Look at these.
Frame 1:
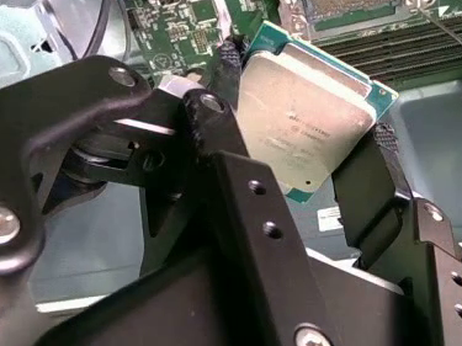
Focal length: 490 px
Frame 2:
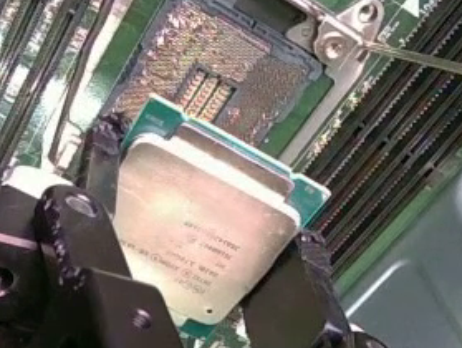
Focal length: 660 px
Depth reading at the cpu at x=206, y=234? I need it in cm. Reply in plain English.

Along the camera's viewing axis, the cpu at x=206, y=234 is 14.7cm out.

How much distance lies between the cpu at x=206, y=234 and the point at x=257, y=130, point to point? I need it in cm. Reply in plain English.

A string stretched from the cpu at x=206, y=234 to the point at x=257, y=130 would measure 7.4cm.

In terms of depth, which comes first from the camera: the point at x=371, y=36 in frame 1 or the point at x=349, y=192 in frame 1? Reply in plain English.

Between the point at x=371, y=36 in frame 1 and the point at x=349, y=192 in frame 1, the one that comes first in depth is the point at x=349, y=192 in frame 1.

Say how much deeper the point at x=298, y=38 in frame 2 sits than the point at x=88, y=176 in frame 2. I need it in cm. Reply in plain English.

Along the optical axis, the point at x=298, y=38 in frame 2 is offset behind the point at x=88, y=176 in frame 2 by 7.1cm.

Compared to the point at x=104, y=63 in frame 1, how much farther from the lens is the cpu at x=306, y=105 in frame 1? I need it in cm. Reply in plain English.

Compared with the point at x=104, y=63 in frame 1, the cpu at x=306, y=105 in frame 1 is farther from the lens by 3.6cm.

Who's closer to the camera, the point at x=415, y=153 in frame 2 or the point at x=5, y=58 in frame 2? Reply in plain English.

Comparing how far the point at x=415, y=153 in frame 2 and the point at x=5, y=58 in frame 2 are from the camera, the nearer is the point at x=5, y=58 in frame 2.

